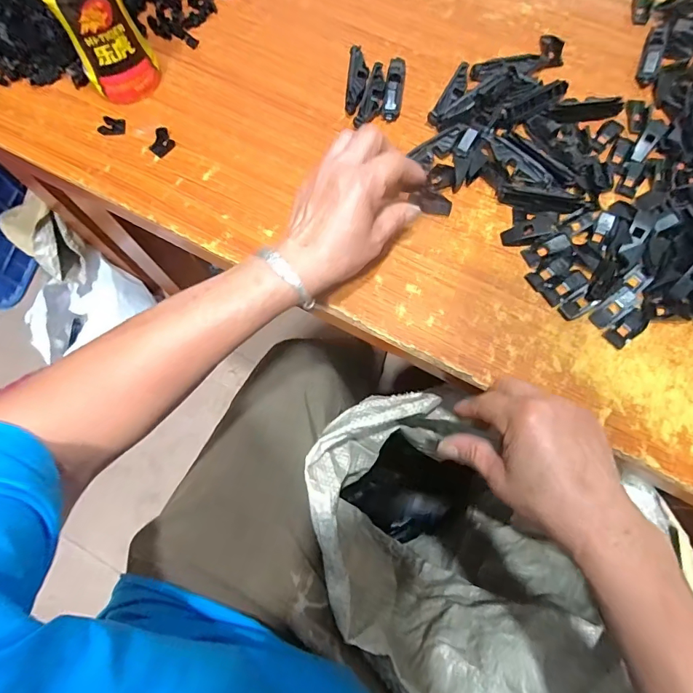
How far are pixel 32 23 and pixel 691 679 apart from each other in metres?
0.743

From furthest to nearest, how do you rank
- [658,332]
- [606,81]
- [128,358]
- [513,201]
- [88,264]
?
[88,264] → [606,81] → [513,201] → [658,332] → [128,358]

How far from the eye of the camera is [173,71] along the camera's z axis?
18.23 inches

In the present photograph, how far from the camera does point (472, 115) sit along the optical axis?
41.6 centimetres

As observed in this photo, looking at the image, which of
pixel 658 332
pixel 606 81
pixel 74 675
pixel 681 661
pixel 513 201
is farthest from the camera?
pixel 606 81

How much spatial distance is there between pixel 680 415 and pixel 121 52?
0.586 meters

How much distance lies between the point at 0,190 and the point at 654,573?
4.095 feet

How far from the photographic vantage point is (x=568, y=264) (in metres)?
0.377

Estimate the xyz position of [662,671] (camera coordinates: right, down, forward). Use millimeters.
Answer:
(162, 167, 219)

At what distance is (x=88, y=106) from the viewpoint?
0.447m

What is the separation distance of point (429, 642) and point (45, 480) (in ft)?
1.279

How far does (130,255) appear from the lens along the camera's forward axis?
32.12 inches

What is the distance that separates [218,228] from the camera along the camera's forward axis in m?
0.400

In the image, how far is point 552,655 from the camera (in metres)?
0.413

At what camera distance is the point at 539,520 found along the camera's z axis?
0.258 m

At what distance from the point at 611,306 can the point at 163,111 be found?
0.476 metres

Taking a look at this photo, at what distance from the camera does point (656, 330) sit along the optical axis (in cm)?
35.9

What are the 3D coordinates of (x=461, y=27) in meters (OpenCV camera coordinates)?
(0.127, -0.353, 0.470)

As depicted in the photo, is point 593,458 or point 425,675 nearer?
point 593,458

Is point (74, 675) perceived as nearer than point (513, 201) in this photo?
Yes

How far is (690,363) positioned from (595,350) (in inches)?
2.98

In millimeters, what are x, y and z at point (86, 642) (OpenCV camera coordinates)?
(-126, 143, 206)

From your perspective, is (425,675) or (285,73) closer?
(425,675)
